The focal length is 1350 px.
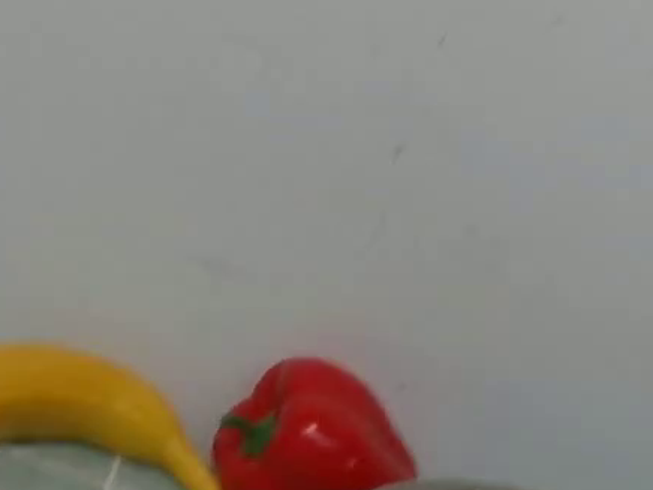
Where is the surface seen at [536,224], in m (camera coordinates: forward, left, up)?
(0.572, -0.089, 0.009)

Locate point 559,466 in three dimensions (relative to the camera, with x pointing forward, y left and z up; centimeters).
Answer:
(61.9, -10.8, -10.3)

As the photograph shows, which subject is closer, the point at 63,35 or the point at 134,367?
the point at 63,35

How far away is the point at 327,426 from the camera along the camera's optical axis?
541 millimetres

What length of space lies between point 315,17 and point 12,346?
0.18 meters

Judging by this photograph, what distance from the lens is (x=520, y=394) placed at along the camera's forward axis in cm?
60.4

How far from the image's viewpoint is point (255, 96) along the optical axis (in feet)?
1.80

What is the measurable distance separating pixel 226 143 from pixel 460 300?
0.12 m

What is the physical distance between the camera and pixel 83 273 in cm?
57.5

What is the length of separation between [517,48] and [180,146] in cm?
14.1

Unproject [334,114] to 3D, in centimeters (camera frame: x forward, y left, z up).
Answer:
(55.1, -0.3, 5.3)

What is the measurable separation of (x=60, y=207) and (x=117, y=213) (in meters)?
0.02

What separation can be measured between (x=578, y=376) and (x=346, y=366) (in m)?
0.10

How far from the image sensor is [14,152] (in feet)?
1.82

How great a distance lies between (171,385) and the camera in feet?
1.96

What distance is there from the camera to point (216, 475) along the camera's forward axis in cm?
57.3

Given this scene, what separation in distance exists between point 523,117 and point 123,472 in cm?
22.1

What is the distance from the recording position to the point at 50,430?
1.812 ft

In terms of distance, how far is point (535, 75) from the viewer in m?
0.55
